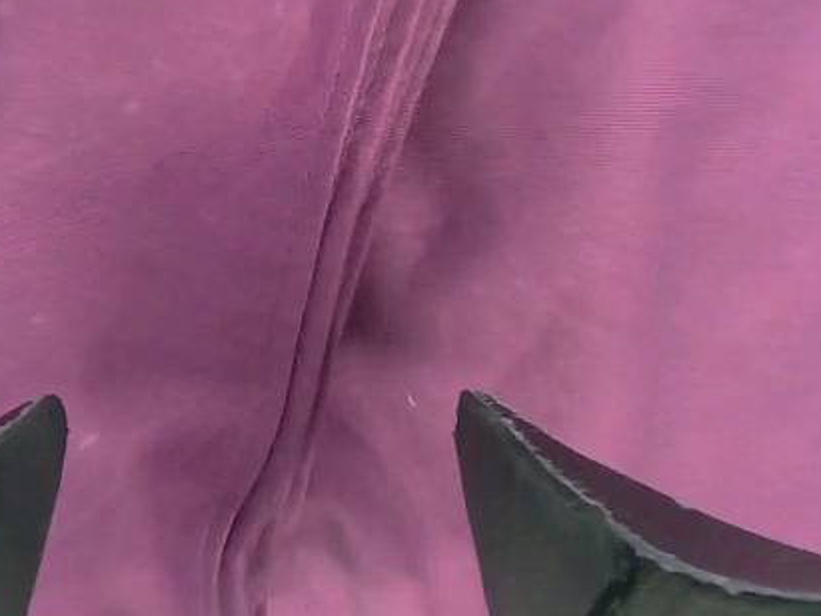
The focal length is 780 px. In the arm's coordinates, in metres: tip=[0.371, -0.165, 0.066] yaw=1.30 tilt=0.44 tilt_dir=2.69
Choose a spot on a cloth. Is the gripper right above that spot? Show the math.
Cloth: pixel (248, 123)
Spot straight below the gripper: (254, 329)
Gap right in the picture: about 0.000 m
Gap up in the picture: about 0.046 m
Picture right, in the arm's axes = (cos(yaw), sin(yaw)) = (cos(1.30), sin(1.30)) = (0.267, 0.964)
Picture up, in the arm's axes = (-sin(yaw), cos(yaw)) = (-0.964, 0.267)
Move = gap right * picture right + gap up * picture up = 0.000 * (0.267, 0.964) + 0.046 * (-0.964, 0.267) = (-0.044, 0.012) m
Goal = tip + move = (0.371, -0.165) + (-0.044, 0.012) = (0.327, -0.153) m
Length of the move = sqrt((-0.044)^2 + 0.012^2) = 0.046 m
Lined up (within 0.02 m)? 0.046 >= 0.02, so no
